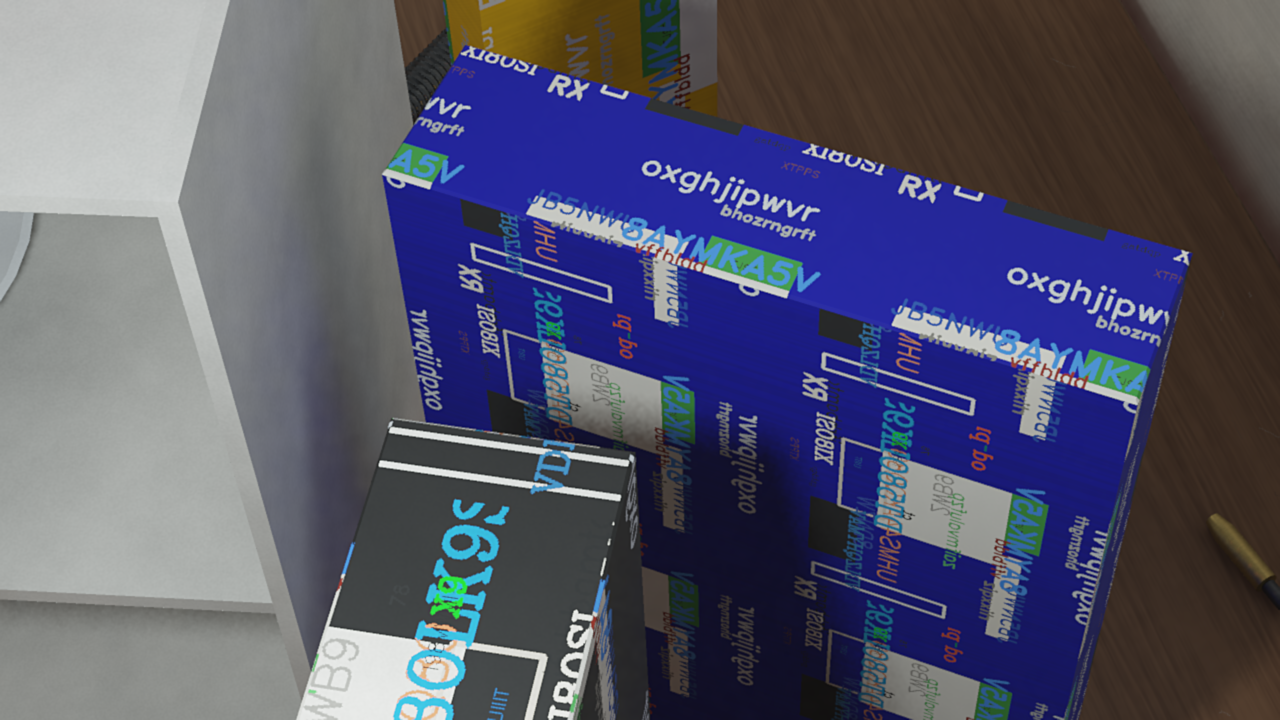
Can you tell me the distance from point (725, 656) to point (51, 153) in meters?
0.306

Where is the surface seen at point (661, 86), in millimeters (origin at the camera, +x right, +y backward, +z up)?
(8, -893, 104)

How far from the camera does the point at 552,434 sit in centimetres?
68.4

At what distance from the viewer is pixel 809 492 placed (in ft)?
2.142

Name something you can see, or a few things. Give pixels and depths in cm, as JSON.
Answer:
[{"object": "box", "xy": [794, 390], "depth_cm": 61.9}]

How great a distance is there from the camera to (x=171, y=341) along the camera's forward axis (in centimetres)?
70.2

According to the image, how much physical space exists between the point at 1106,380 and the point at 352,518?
258 millimetres

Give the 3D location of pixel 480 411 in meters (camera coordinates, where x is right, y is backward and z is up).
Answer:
(-0.047, -0.690, -0.015)

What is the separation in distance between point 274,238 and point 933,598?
213 millimetres

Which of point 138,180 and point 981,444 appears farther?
point 981,444

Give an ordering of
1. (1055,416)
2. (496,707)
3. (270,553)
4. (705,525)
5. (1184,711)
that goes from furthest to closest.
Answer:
(1184,711) → (705,525) → (270,553) → (1055,416) → (496,707)

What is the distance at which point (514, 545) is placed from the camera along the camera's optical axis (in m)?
0.513

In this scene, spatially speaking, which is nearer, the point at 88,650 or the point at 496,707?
the point at 496,707

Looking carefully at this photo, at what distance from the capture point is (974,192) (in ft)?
1.993

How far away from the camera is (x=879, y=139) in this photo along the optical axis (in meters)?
0.977

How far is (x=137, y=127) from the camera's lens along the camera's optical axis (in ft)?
1.724

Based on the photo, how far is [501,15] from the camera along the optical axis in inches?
32.46

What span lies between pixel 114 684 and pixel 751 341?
0.324 m
